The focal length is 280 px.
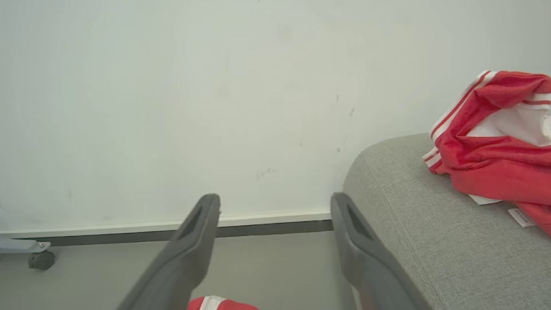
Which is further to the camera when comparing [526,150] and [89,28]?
[89,28]

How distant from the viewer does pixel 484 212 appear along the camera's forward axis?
28.1 centimetres

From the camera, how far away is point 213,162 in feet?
2.37

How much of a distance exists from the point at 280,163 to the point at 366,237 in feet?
2.06

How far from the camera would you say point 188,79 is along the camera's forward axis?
0.65m

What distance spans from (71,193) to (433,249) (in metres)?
0.92

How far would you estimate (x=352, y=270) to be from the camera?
0.259ft

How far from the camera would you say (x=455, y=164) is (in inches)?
11.82

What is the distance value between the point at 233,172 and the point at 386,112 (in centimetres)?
40.0

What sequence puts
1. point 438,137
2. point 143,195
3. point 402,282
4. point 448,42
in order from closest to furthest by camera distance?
point 402,282, point 438,137, point 448,42, point 143,195

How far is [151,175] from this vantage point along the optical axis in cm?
75.1

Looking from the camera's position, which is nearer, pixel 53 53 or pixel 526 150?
pixel 526 150

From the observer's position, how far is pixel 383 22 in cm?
57.2

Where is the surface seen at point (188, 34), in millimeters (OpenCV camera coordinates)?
(-177, -248, 610)

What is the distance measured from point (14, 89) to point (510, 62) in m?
1.13

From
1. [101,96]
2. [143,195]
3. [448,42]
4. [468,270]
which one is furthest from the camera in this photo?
[143,195]

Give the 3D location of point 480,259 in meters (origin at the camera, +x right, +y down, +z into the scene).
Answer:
(0.195, 0.098, 0.238)

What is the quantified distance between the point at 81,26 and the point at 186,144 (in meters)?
0.32

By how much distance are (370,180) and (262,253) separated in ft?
1.41

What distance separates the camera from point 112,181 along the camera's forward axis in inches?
30.17

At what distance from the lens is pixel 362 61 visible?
1.975ft

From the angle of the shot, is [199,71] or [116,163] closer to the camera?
[199,71]

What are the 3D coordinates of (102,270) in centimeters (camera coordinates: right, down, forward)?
(-49.2, 32.7, 75.2)
